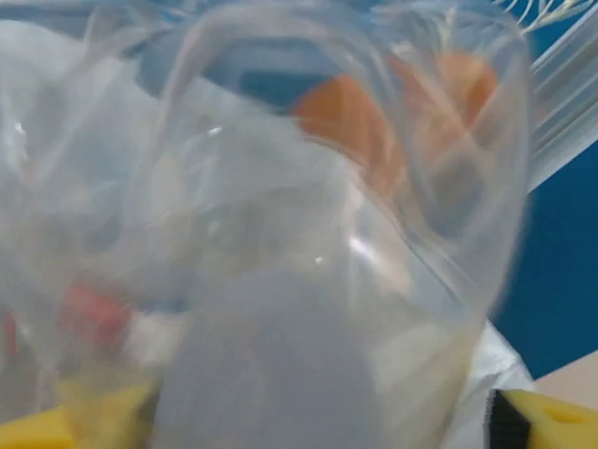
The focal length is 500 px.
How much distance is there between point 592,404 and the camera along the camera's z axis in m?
0.24

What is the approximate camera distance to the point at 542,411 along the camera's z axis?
0.256 ft

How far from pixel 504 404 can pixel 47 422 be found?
0.248 feet

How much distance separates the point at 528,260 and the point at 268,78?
0.663 feet

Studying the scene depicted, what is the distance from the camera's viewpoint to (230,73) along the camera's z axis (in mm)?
153

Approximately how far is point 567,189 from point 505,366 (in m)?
0.14

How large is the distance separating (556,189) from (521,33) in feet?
0.29

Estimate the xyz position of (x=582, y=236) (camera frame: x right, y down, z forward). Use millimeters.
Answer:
(152, 6, 261)

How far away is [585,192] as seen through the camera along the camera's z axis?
0.864 feet

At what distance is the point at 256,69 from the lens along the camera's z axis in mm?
156

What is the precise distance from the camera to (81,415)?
7.9 centimetres

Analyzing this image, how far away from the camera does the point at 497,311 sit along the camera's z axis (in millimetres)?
294

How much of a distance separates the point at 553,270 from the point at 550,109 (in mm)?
89

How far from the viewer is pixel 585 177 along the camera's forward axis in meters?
0.27

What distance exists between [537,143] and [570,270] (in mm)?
73

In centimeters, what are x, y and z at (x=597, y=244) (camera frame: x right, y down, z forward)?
(15.6, 1.1, 25.3)

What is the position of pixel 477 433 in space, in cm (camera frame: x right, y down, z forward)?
(6.3, 7.3, 17.2)

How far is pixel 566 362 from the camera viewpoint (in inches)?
10.03
